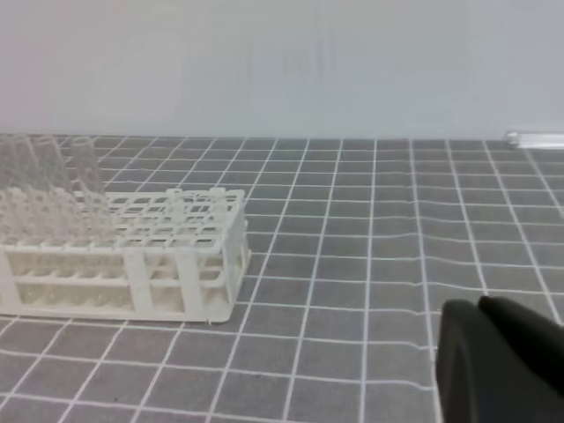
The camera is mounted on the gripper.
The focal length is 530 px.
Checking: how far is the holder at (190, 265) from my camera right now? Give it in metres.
0.400 m
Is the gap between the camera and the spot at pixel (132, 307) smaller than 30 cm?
no
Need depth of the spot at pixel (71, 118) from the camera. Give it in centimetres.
88.1 cm
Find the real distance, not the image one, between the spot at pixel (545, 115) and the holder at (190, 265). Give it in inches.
22.0 in
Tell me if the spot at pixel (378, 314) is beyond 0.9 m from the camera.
no
